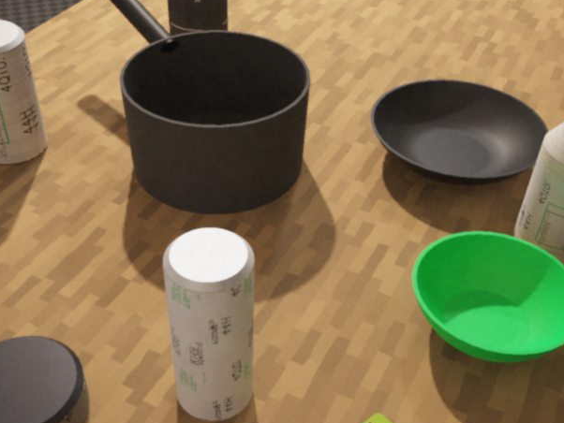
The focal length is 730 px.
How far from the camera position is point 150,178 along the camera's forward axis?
653 millimetres

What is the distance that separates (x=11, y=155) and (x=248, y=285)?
0.37 metres

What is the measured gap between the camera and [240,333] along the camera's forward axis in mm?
437

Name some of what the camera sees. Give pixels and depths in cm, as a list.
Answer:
- bowl (458, 131): 75.9 cm

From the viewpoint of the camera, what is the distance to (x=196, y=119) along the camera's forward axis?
29.99 inches

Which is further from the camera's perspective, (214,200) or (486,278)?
(214,200)

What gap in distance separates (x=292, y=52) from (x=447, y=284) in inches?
10.37

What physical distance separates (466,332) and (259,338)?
0.514 ft

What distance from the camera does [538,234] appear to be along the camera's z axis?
1.996 ft

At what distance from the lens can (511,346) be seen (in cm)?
54.2

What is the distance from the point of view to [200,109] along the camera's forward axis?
767 millimetres

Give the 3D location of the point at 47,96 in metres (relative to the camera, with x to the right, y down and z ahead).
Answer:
(-0.257, -0.125, 0.794)

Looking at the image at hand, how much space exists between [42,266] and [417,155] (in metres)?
0.37

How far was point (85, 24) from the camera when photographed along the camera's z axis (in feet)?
3.04

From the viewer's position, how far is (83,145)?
0.73 meters

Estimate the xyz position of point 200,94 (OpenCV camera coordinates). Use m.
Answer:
(-0.084, -0.121, 0.756)
